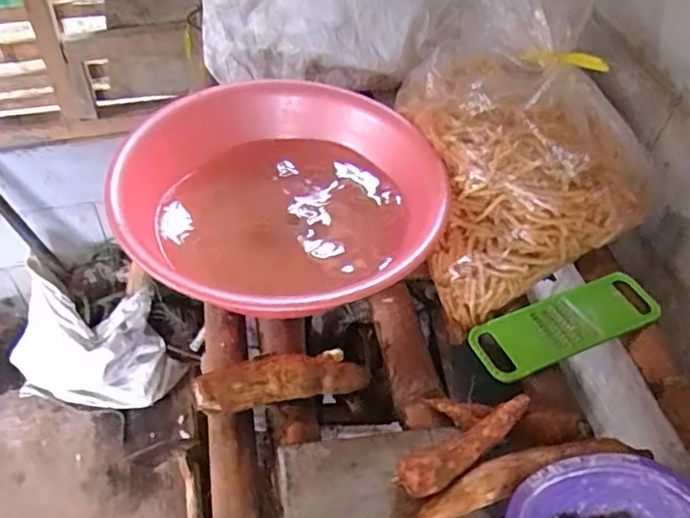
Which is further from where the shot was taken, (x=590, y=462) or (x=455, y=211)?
(x=455, y=211)

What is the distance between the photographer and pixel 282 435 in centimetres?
65.1

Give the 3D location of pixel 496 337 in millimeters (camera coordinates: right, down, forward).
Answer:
(182, 95, 743)

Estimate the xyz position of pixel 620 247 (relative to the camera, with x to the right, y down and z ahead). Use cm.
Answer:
(42.0, -1.7, 95.7)

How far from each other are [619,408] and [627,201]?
40.8cm

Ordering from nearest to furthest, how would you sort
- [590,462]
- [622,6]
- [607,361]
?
[590,462] → [622,6] → [607,361]

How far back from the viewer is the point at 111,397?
1570 millimetres

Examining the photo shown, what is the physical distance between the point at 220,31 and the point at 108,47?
46.3cm

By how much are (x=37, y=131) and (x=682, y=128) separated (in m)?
1.31

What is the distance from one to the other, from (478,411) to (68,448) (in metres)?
1.24

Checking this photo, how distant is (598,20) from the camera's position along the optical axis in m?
0.96

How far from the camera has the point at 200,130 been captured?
88.0 cm

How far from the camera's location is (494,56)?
854 millimetres

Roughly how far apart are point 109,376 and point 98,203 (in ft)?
1.47

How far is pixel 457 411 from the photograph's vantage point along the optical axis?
2.218 feet

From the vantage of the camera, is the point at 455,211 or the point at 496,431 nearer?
the point at 496,431

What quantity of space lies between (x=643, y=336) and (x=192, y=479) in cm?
108.5

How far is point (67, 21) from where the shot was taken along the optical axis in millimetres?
1339

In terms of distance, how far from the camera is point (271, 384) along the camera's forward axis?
2.098ft

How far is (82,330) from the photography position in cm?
152.2

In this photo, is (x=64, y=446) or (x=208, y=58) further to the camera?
(x=64, y=446)

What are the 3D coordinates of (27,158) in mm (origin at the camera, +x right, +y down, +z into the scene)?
(-773, -246, 1433)

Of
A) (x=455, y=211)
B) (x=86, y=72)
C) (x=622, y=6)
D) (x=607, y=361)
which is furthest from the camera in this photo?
(x=86, y=72)
